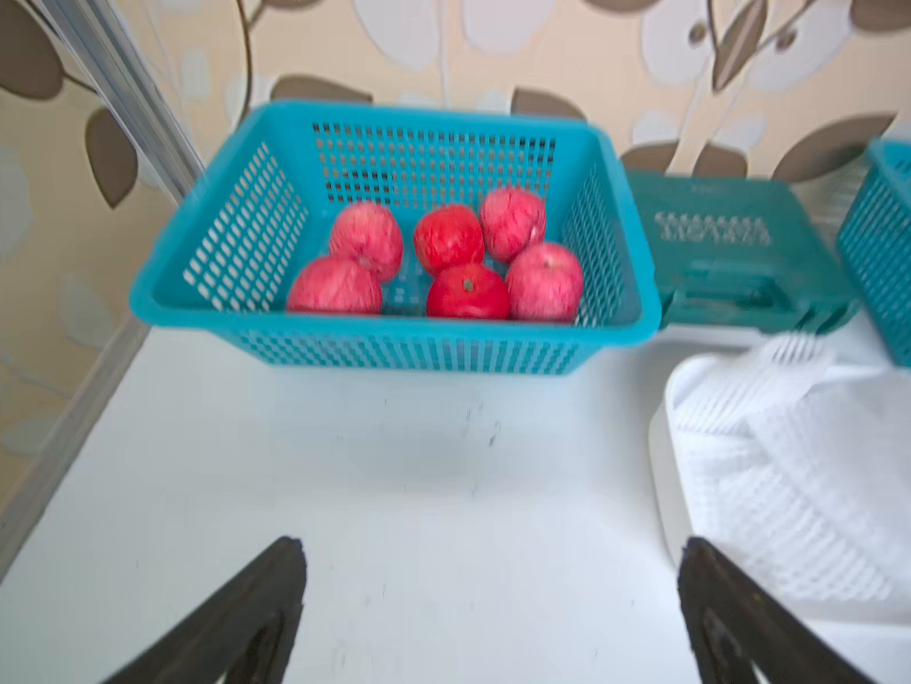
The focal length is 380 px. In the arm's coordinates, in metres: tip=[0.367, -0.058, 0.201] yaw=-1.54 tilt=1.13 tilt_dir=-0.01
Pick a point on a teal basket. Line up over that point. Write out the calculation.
Teal basket: at (397, 326)
Spot straight below the gripper: (466, 616)
Error right in the picture ~ -0.053 m
Error up in the picture ~ 0.135 m
Picture right, in the arm's axes = (cos(yaw), sin(yaw)) = (cos(-1.54), sin(-1.54)) = (0.031, -1.000)
Picture up, in the arm's axes = (-sin(yaw), cos(yaw)) = (1.000, 0.031)
Move = error right * picture right + error up * picture up = -0.053 * (0.031, -1.000) + 0.135 * (1.000, 0.031) = (0.133, 0.057) m
Goal = tip + move = (0.367, -0.058) + (0.133, 0.057) = (0.500, -0.001) m
Distance to move = sqrt(0.133**2 + 0.057**2) = 0.145 m
Already lined up (within 0.02 m)? 0.145 >= 0.02, so no
